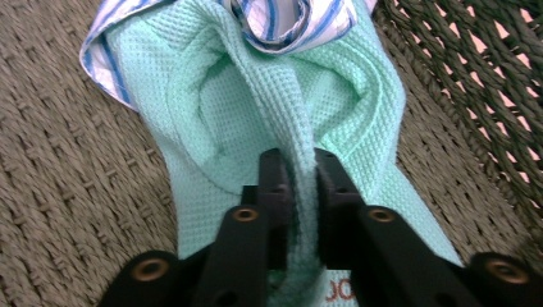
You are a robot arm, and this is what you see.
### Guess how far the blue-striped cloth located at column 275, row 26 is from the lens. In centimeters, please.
10

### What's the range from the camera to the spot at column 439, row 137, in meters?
0.15

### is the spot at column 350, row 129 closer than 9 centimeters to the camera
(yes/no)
no

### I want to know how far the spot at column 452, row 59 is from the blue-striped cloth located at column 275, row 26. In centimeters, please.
10

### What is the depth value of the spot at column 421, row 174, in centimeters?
15

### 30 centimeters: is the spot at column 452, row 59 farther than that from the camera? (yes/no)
no

